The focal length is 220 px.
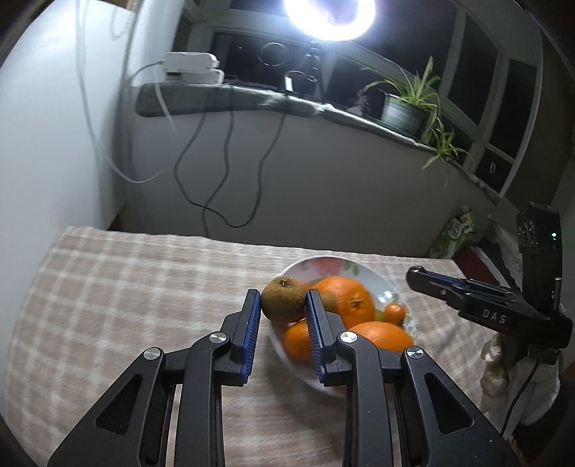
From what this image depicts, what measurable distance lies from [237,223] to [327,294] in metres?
0.47

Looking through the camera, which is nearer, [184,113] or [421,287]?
[421,287]

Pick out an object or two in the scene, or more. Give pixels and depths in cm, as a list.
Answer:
- plate (374, 278): 27.4 cm
- checked cloth (126, 287): 20.2 cm
- brown kiwi-like fruit (283, 299): 11.5 cm

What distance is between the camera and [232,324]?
0.288 feet

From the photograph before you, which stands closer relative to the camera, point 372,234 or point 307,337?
point 307,337

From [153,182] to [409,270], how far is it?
559 millimetres

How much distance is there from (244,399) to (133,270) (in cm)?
19.3

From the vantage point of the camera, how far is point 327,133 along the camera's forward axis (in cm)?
48.4

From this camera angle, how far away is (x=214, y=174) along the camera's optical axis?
0.49 meters

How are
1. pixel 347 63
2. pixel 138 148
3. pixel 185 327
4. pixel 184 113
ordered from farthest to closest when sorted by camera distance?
pixel 347 63 → pixel 138 148 → pixel 184 113 → pixel 185 327

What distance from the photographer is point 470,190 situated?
0.67 metres

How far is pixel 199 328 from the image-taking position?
0.20 meters

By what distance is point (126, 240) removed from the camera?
0.25 meters

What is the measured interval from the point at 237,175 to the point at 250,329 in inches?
18.56

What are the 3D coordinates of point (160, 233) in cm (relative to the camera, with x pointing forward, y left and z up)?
(57.2, 35.9, 1.7)

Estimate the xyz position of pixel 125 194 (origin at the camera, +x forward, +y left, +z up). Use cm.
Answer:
(48.3, 43.2, 12.3)

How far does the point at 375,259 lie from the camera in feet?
1.18

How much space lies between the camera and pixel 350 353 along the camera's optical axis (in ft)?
0.23
